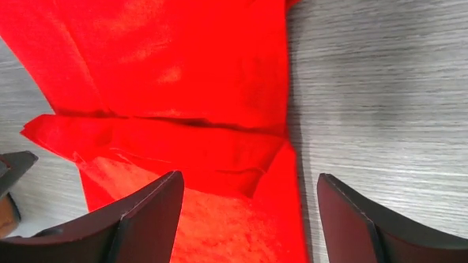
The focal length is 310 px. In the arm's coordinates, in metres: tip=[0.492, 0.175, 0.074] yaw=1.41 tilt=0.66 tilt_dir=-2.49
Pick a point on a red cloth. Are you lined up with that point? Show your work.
Red cloth: at (153, 51)
Going straight down, the gripper lands at: (285, 143)
Offset right in the image ≈ -0.094 m
Offset up in the image ≈ 0.046 m
Image right, in the arm's axes = (cos(yaw), sin(yaw)) = (cos(1.41), sin(1.41)) = (0.160, 0.987)
Image up, in the arm's axes = (-sin(yaw), cos(yaw)) = (-0.987, 0.160)
Move = offset right × image right + offset up × image up = -0.094 × (0.160, 0.987) + 0.046 × (-0.987, 0.160) = (-0.060, -0.085) m
New position = tip + move = (0.492, 0.175) + (-0.060, -0.085) = (0.432, 0.090) m
Length of the move = √((-0.060)² + (-0.085)²) = 0.104 m
Lined up (within 0.02 m)? 0.104 ≥ 0.02, so no
